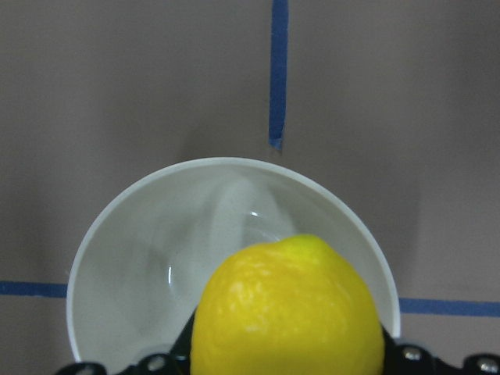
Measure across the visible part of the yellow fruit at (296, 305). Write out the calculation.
Physical size ≈ 6.2 cm
Opposite edges: (198, 305), (375, 305)
Size in the image = 375 - 198 = 177 px
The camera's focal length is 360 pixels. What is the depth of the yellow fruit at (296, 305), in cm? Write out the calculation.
Distance from the camera = focal length · physical size / size in the image = 360 · 6.2 / 177 = 12.6 cm
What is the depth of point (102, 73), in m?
0.23
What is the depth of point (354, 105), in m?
0.22
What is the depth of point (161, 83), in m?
0.23
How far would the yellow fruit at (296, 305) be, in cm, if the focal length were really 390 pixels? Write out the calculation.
Distance from the camera = focal length · physical size / size in the image = 390 · 6.2 / 177 = 13.7 cm
